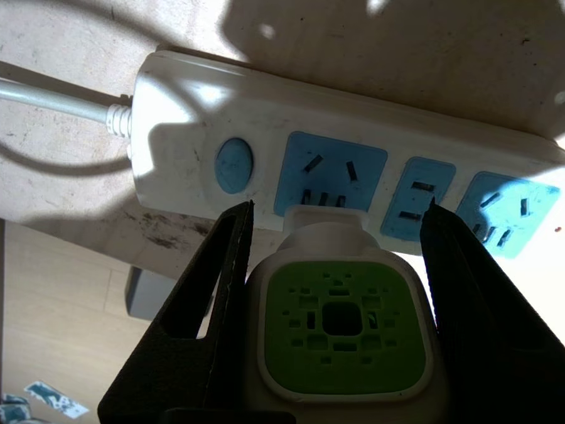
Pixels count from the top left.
1. What is the distance between the camera and the round blue switch in centimetres? Roughly is fine.
14 cm
2. Length of the round blue switch (longest side) in centimetres? Roughly is fine.
2 cm
3. Looking at this photo, what's the depth of the power strip in centimetres? Roughly is fine.
13 cm
4. What is the distance between the power strip and the round blue switch, measured point to point in centimetres? Roughly is fine.
2 cm
5. Quick check: the round blue switch wider than 2.5 cm?
no
